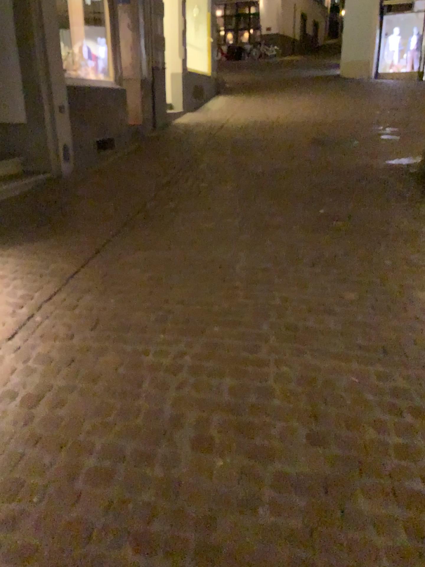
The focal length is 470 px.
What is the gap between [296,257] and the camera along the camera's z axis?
3.31 meters

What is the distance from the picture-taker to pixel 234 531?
1.44m

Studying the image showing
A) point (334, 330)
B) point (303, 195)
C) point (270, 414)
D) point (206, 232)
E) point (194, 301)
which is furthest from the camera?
point (303, 195)

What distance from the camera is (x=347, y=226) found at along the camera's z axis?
3867 millimetres

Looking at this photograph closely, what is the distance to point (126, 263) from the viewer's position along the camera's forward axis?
3287 mm

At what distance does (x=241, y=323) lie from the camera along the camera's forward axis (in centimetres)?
253

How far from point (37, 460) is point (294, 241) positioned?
2.42 metres

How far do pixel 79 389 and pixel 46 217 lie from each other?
2.51 meters

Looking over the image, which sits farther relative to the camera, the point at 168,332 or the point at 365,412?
the point at 168,332

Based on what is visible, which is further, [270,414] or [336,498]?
[270,414]

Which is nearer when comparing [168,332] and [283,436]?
[283,436]

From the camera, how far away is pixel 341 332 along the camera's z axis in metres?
2.45

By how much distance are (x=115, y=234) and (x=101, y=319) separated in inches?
51.9

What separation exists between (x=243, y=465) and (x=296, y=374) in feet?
1.90

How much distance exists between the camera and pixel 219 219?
4008mm

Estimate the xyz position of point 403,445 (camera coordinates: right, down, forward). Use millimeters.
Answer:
(713, 625, 1768)

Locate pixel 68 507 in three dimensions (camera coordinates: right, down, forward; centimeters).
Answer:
(-46, 74, 152)

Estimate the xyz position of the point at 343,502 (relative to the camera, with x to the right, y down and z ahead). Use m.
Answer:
(0.43, 0.73, 1.54)

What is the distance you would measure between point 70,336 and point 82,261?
1000mm

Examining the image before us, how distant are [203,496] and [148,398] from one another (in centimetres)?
54

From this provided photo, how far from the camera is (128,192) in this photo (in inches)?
191

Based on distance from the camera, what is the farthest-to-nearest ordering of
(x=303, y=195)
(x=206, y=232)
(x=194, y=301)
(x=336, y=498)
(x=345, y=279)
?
1. (x=303, y=195)
2. (x=206, y=232)
3. (x=345, y=279)
4. (x=194, y=301)
5. (x=336, y=498)

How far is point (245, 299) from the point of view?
2768 millimetres
